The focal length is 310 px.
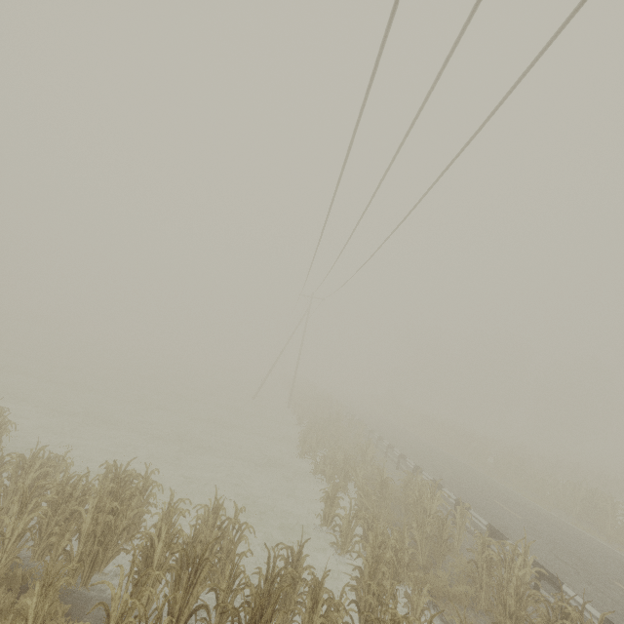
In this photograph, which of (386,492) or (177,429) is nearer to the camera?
(386,492)

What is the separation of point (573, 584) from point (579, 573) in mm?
1108

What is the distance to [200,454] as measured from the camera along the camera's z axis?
15.8m

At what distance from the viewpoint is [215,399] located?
30484 mm

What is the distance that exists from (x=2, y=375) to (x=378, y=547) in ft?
83.6

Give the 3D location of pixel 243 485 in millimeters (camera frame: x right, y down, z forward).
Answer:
(-2986, 7519, 13555)

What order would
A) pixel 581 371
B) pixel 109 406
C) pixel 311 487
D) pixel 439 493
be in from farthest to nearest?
1. pixel 581 371
2. pixel 109 406
3. pixel 311 487
4. pixel 439 493

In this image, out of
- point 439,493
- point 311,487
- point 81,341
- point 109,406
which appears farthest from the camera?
point 81,341

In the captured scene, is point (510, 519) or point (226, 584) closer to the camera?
point (226, 584)

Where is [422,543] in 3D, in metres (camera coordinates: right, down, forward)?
(3.34, 6.98, 9.41)

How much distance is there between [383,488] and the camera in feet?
40.4

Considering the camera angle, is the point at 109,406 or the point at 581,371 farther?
the point at 581,371

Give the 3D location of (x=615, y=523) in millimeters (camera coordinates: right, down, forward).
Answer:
(15605, 10846, 16031)

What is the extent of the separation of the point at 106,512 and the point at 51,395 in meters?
17.7

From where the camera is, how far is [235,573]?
580 centimetres

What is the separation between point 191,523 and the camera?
973cm

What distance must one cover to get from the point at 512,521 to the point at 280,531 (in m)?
10.6

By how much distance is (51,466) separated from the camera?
8.54 metres
